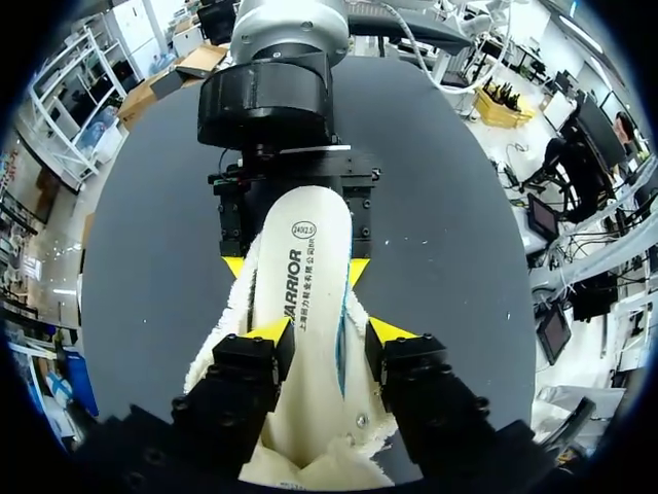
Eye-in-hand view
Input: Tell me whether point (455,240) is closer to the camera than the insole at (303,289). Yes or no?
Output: No
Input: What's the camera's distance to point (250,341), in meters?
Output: 0.079
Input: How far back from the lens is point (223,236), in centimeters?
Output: 16.2
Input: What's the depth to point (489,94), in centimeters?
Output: 119.7
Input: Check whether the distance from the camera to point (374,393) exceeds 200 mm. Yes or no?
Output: No
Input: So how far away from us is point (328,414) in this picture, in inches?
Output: 3.6
